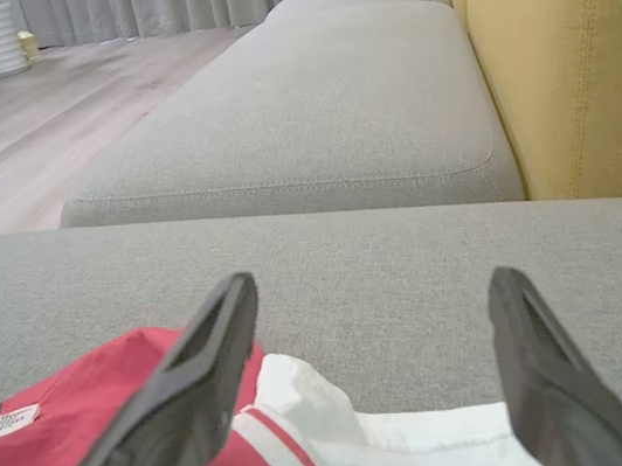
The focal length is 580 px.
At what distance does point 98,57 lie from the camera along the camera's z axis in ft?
11.605

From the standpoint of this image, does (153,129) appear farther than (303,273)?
Yes

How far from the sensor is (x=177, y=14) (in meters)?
3.888

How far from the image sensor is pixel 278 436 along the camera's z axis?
0.195m

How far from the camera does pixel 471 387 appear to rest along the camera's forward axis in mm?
276

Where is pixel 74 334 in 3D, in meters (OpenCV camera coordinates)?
(-0.146, 0.063, 0.371)

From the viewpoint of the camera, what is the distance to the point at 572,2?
0.497 meters

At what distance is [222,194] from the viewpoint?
0.666 metres

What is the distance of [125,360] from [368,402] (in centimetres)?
12.3

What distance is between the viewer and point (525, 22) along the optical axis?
0.653 meters

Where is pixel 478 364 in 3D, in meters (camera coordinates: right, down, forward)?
(0.086, 0.068, 0.288)

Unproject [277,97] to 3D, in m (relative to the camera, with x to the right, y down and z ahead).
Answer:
(-0.045, -0.190, 0.820)

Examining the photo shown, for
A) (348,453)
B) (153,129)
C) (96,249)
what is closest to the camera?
(348,453)

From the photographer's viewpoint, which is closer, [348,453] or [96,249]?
[348,453]

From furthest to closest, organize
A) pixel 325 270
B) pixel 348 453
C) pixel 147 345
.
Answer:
pixel 325 270
pixel 147 345
pixel 348 453

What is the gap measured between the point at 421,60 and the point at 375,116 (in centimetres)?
27.0

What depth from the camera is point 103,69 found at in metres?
3.190

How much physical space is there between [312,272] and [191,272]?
0.296 feet

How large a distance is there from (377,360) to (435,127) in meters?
0.451

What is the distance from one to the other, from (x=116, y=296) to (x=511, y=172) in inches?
17.79

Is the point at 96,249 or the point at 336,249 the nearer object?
the point at 336,249

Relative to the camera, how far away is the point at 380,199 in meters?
0.628

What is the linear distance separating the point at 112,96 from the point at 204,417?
9.019ft
